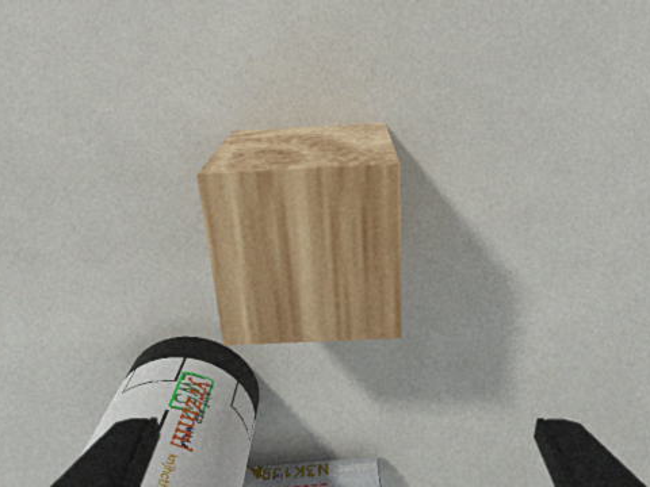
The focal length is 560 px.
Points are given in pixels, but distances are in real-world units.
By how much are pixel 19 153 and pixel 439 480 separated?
0.222 metres

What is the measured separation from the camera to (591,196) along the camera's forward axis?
20.2cm

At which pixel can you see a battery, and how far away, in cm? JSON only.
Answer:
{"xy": [317, 474], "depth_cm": 24.2}

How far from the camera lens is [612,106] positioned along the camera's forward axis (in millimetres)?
189

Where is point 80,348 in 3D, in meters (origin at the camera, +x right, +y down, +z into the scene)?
(-0.101, 0.043, 0.233)

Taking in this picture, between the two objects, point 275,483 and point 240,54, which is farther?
point 275,483

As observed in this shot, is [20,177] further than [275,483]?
No

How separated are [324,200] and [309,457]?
0.151 meters

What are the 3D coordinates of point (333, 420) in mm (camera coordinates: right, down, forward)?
(4, 77, 245)

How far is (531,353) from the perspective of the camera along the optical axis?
0.229m

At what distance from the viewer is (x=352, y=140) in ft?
0.566

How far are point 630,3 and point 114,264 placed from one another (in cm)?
20.1

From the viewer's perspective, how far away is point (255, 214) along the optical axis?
0.151 metres

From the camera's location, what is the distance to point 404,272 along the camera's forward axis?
0.709 feet

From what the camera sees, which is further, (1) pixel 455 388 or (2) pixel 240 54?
(1) pixel 455 388

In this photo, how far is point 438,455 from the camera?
252 mm

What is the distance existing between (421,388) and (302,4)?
6.21 inches

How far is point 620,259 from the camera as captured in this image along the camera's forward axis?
8.33 inches

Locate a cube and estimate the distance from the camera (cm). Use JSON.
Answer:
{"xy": [305, 234], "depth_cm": 15.3}
